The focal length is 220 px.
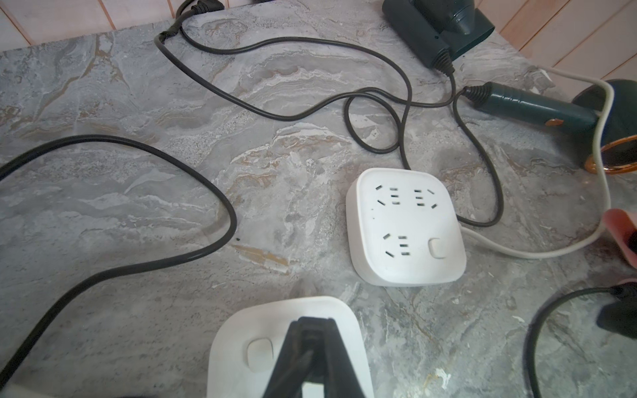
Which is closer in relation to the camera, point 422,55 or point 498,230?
point 498,230

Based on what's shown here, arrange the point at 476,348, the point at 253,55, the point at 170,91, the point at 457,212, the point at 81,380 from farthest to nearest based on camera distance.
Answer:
1. the point at 253,55
2. the point at 457,212
3. the point at 170,91
4. the point at 476,348
5. the point at 81,380

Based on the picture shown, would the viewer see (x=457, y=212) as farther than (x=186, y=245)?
Yes

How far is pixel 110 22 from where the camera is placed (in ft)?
0.84

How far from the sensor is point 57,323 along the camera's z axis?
0.14 m

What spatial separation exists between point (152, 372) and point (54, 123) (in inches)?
8.07

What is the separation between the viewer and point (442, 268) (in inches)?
7.11

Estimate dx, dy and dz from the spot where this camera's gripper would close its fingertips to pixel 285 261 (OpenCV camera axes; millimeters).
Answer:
(-23, -5, 90)

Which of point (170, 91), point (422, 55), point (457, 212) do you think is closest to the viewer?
point (170, 91)

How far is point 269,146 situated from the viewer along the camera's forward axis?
22.4 centimetres

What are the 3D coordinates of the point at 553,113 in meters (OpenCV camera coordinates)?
(0.324, -0.114, 0.299)

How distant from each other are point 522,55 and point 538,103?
20.1 centimetres

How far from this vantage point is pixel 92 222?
0.544 feet

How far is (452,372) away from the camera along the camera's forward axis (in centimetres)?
18.1

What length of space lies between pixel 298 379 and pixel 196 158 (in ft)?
0.62

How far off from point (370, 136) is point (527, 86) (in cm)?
34.2

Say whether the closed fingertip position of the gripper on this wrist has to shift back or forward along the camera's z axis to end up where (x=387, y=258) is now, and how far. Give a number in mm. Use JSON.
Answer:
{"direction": "forward", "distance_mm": 78}

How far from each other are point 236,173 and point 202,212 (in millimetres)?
44

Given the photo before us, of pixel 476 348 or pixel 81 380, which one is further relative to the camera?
pixel 476 348

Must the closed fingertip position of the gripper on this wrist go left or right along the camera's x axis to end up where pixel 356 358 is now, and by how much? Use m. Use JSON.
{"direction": "right", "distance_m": 0.028}

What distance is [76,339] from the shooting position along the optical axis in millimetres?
140

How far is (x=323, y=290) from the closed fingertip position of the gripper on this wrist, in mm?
90

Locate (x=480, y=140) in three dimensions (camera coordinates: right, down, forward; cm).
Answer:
(22.6, -8.0, 29.9)

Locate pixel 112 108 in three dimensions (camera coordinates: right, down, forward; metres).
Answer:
(-0.182, -0.081, 0.203)

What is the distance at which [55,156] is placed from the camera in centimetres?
17.8

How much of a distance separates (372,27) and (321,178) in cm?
27.5

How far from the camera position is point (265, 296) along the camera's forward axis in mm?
172
